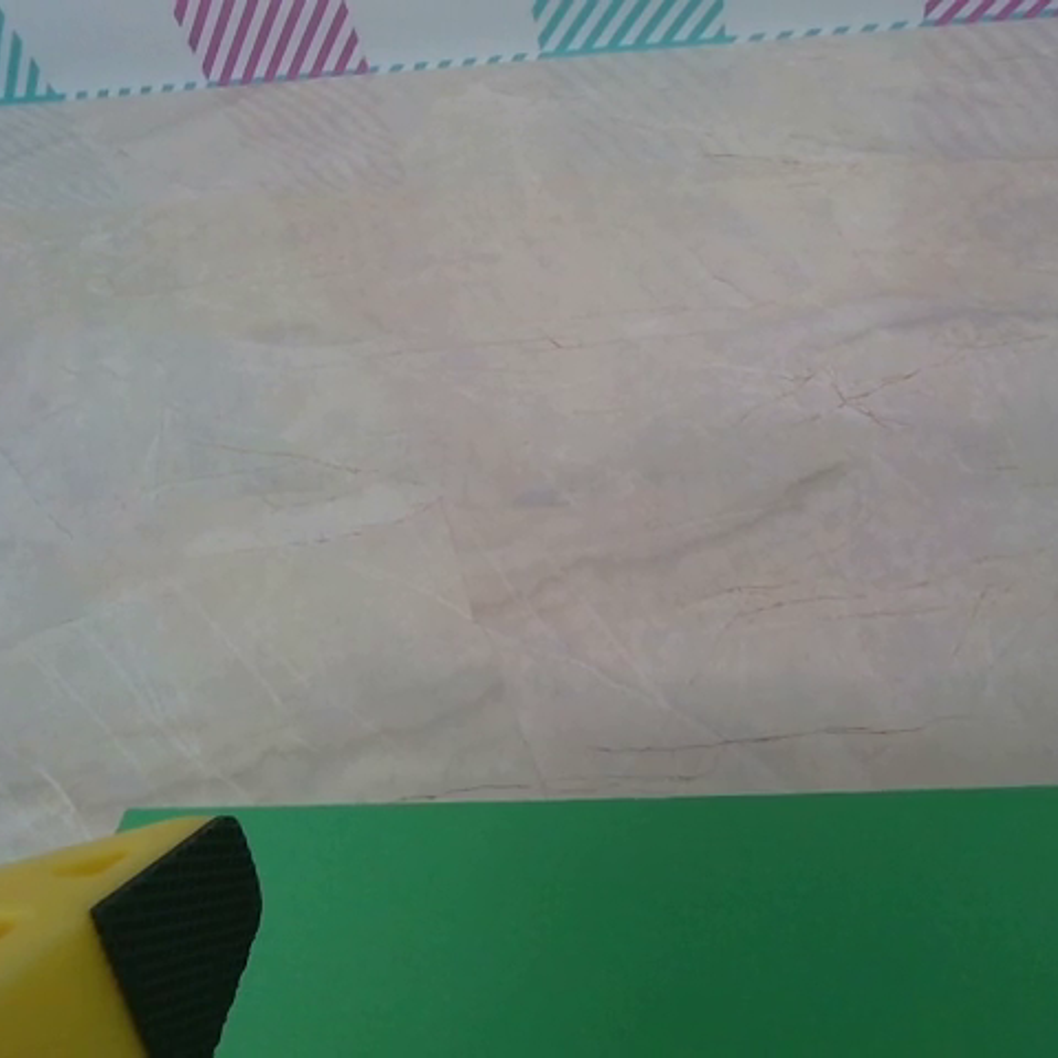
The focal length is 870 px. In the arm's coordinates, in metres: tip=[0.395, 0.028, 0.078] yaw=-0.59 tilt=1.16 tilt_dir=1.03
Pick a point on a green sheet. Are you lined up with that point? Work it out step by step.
Green sheet: at (818, 924)
Going straight down, the gripper lands at: (717, 1001)
Offset right in the picture: about 0.018 m
Offset up in the picture: about 0.012 m
Picture right, in the arm's axes = (cos(yaw), sin(yaw)) = (cos(-0.59), sin(-0.59)) = (0.831, -0.556)
Picture up, in the arm's axes = (-sin(yaw), cos(yaw)) = (0.556, 0.831)
Move = offset right * picture right + offset up * picture up = 0.018 * (0.831, -0.556) + 0.012 * (0.556, 0.831) = (0.022, 0.000) m
Target = tip + move = (0.395, 0.028) + (0.022, 0.000) = (0.417, 0.028) m
Length of the move = sqrt(0.022^2 + 0.000^2) = 0.022 m
Lined up (within 0.02 m)? 0.022 >= 0.02, so no
